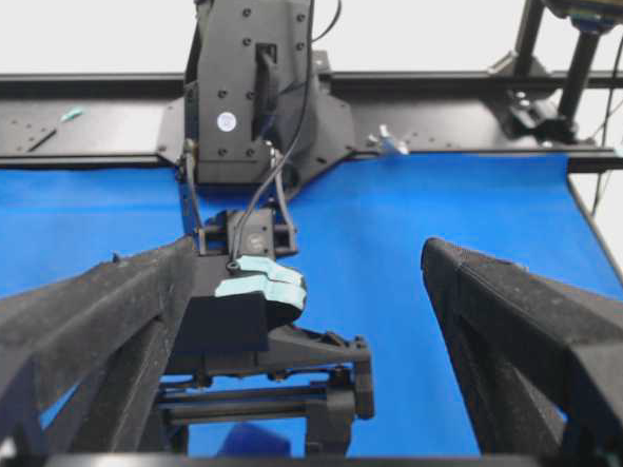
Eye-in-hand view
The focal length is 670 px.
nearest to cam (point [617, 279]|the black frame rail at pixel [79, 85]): Point [617, 279]
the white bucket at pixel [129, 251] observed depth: Not in view
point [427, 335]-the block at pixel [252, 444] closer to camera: The block at pixel [252, 444]
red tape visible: No
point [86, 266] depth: 585 millimeters
